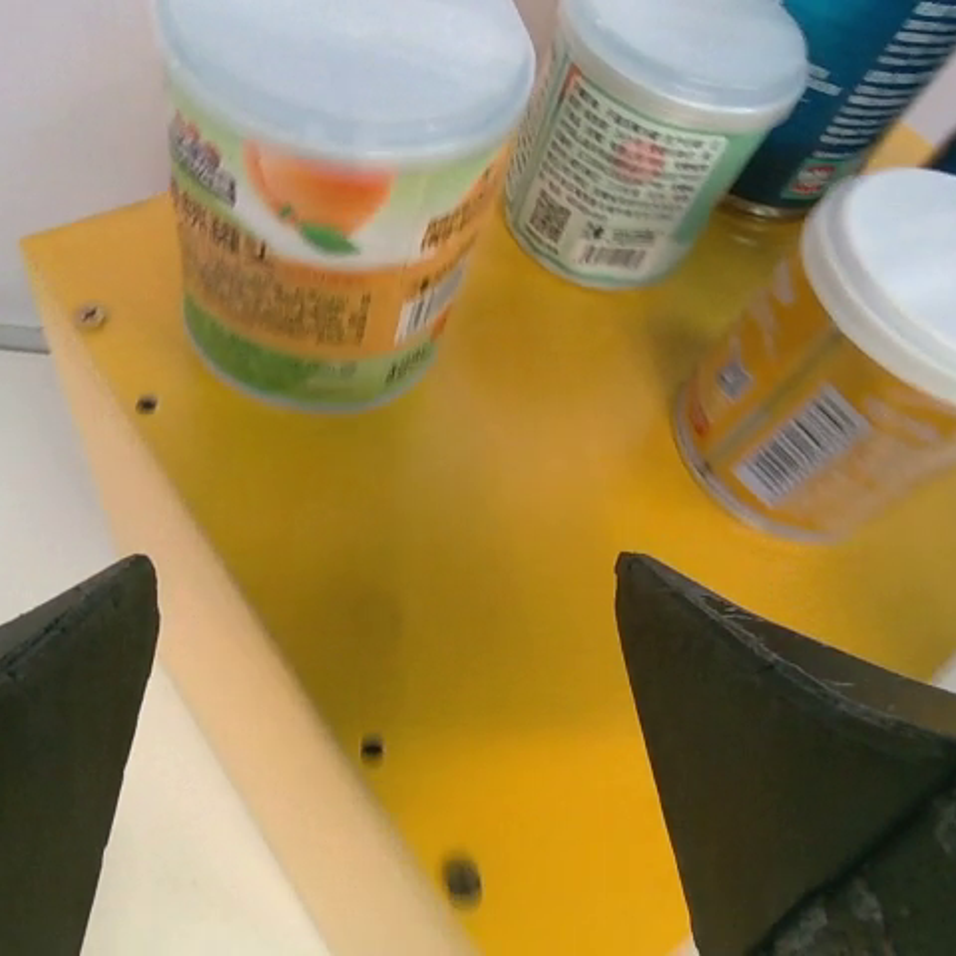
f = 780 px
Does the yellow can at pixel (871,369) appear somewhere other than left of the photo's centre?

yes

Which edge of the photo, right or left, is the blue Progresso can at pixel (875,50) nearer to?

right

